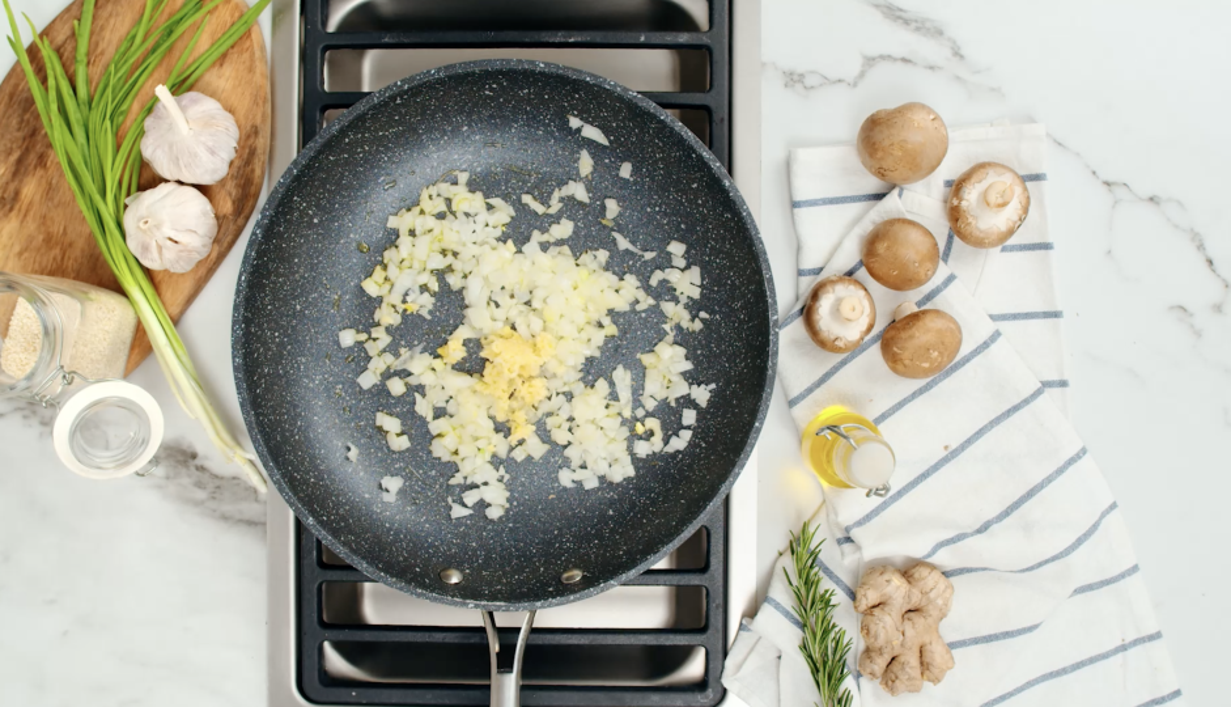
Operator: check: width of the mushroom cap seen at x=903, y=143 < 30 mm? Answer yes or no.
Robot: no
Operator: Ignore everything else; how wide is the bottle cap seen at x=107, y=430, in mm? Tell me briefly.
Robot: It's about 63 mm across.
Operator: To grasp the ginger root, what opening width is needed, in mm? Tell me briefly.
Robot: It measures about 47 mm.
